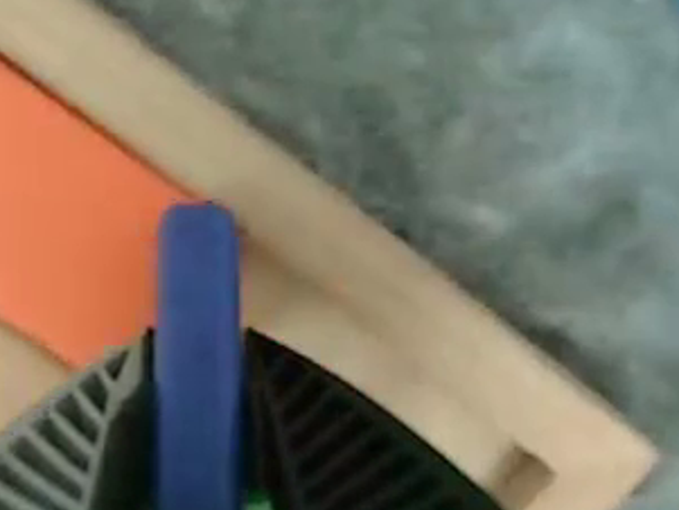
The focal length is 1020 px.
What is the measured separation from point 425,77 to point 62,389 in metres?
0.054

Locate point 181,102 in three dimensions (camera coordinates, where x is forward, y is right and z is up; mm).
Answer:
(109, -17, 16)

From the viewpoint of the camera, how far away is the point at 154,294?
0.116m

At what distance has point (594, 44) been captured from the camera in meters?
0.118

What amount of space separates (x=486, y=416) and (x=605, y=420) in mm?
14

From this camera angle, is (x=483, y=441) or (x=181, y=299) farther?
(x=483, y=441)

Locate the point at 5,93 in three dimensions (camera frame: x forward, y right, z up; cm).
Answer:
(10.7, -3.6, 1.7)

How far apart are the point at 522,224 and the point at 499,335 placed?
14 millimetres

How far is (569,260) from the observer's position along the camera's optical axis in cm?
12.5

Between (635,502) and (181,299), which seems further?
(635,502)

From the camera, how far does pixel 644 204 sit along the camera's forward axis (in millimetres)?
123

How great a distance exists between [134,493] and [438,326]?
3.8 centimetres

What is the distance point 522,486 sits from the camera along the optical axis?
128mm

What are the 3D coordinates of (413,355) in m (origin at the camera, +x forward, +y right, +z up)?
(0.118, 0.008, -0.011)

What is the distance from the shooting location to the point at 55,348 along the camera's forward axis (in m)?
0.117

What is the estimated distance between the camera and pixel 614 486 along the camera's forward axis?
12.5cm

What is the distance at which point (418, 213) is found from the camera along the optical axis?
0.124 m

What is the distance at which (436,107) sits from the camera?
4.73 inches

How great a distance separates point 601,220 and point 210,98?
4.8 centimetres

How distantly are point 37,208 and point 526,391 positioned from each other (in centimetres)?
5.9
